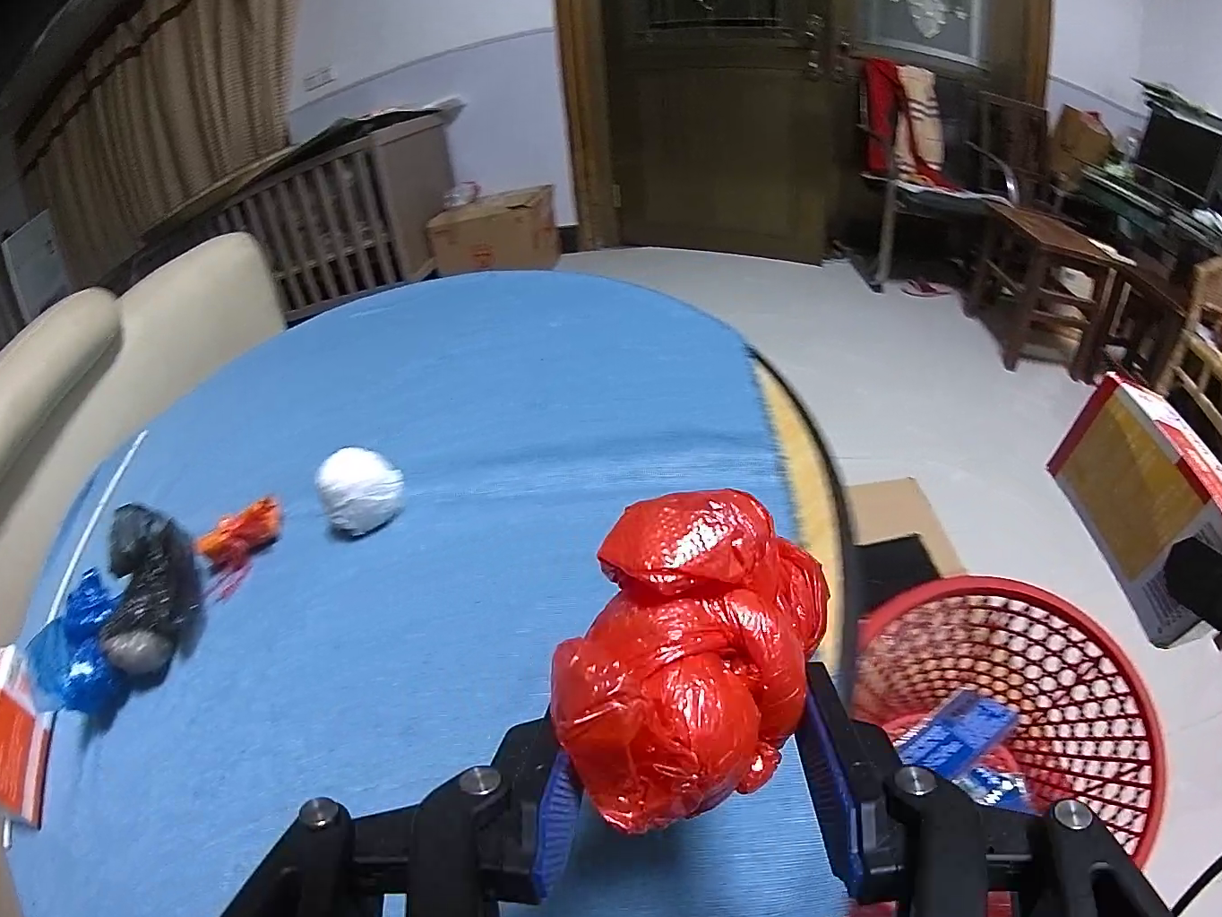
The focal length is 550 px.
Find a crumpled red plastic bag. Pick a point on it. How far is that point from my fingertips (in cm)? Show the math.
Where the fingertips would meet: at (686, 686), depth ≈ 13.1 cm
Crumpled red plastic bag: at (692, 657), depth ≈ 10.0 cm
Ahead = object depth − fingertip depth = 10.0 − 13.1 = -3.1 cm
Right of the fingertips ≈ 0.1 cm
Down from the fingertips ≈ -1.4 cm
Distance = √(ahead² + right² + down²) = √((-3.1)² + 0.1² + (-1.4)²) = 3.4 cm
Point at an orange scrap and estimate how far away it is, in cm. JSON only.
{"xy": [241, 533], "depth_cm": 30.5}
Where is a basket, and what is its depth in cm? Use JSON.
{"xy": [1086, 693], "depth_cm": 32.3}
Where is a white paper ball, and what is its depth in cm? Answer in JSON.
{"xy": [360, 491], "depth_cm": 30.5}
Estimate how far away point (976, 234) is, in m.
2.015
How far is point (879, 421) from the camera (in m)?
1.425
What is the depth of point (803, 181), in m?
1.991
